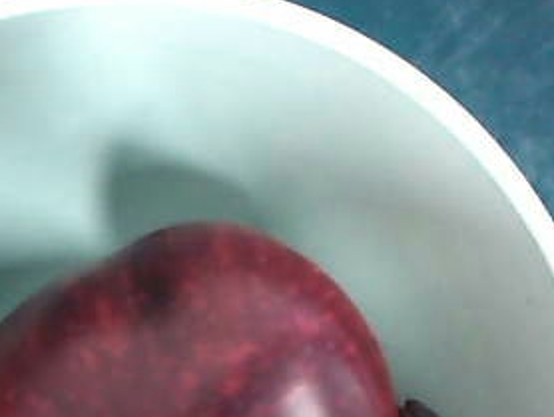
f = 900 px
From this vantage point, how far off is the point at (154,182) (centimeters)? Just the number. 16.2
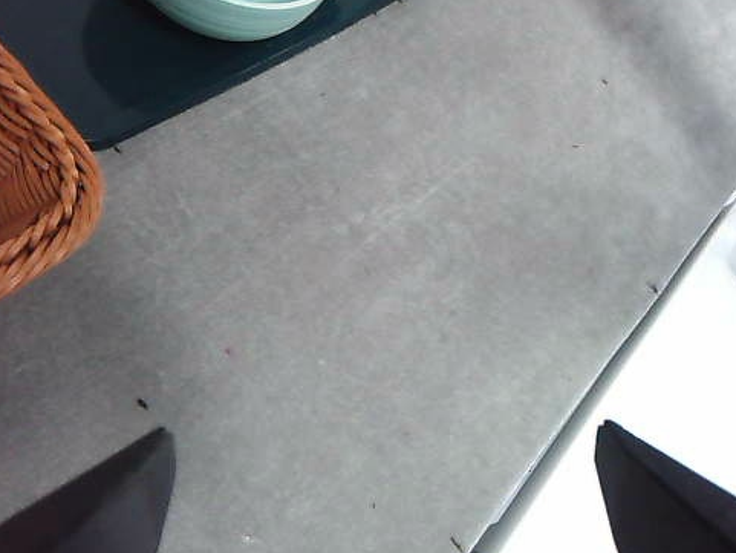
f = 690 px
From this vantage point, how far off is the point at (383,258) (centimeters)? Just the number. 37.2
